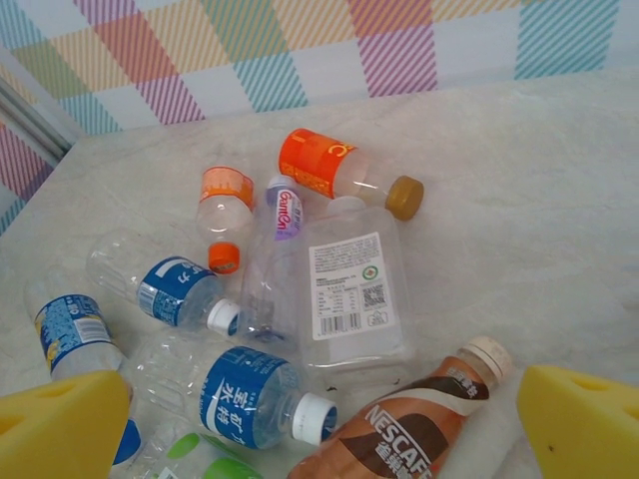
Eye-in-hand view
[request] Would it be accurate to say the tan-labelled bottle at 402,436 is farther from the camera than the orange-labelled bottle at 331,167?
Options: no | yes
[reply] no
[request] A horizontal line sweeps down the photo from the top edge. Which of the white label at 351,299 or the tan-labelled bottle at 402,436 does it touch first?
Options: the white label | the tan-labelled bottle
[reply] the white label
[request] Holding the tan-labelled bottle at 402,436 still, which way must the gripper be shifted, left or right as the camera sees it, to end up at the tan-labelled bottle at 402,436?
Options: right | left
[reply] right
